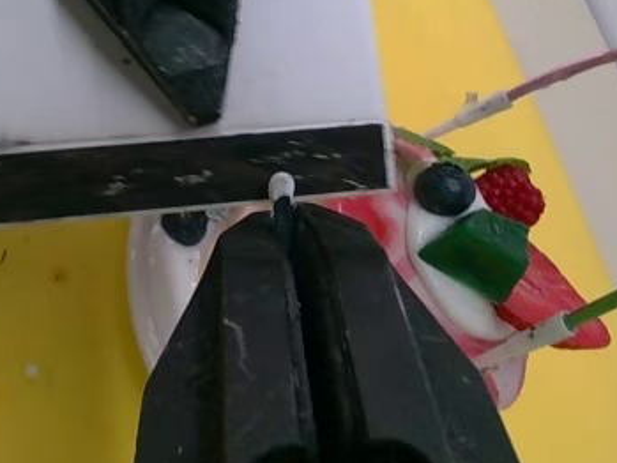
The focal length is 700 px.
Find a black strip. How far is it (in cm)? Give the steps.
Location: (211, 170)
Opposite edges: (124, 145), (130, 211)
Apparent size = sqrt((130 - 124)**2 + (211 - 145)**2) = 66 px
Real size ~ 1.0 cm
Depth = focal length * real size / apparent size = 700 * 1.0 / 66 = 10.6 cm
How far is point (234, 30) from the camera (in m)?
0.109
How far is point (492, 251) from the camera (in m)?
0.157
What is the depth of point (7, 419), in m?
0.162
